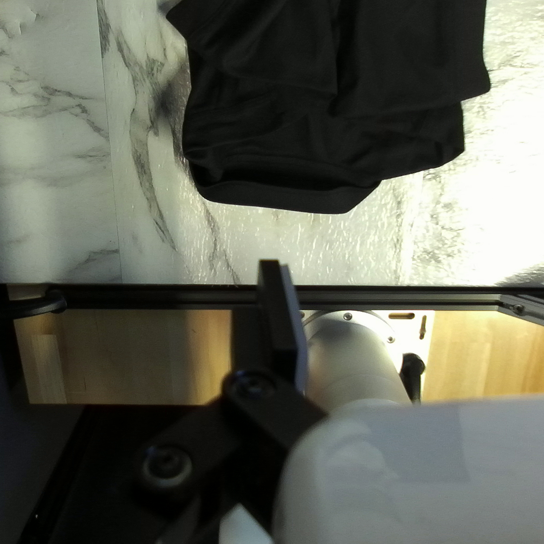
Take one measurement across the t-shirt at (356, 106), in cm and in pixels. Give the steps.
Actual size ≈ 24.8 cm
Edges: (186, 106), (460, 106)
Size in pixels = 460 − 186 = 274 px
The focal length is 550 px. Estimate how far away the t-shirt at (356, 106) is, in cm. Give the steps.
Depth = focal length × actual size ÷ size in pixels = 550 × 24.8 ÷ 274 = 49.8 cm
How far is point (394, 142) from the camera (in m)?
0.510
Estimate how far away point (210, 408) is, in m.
0.104
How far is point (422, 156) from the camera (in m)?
0.514
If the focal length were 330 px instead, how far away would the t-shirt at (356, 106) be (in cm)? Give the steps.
Depth = focal length × actual size ÷ size in pixels = 330 × 24.8 ÷ 274 = 29.9 cm
